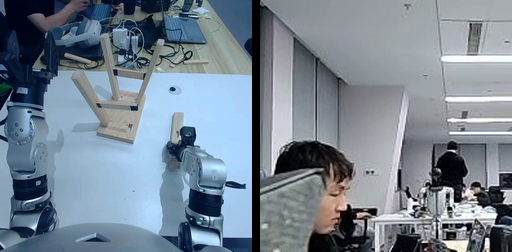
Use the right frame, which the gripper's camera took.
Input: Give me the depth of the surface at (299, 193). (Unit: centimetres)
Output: 8.6cm
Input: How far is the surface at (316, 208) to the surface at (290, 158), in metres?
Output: 1.089m
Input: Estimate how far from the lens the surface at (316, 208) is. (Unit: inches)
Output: 3.7in
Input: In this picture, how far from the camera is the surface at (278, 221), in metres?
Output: 0.078m
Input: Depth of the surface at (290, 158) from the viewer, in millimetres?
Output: 1153mm
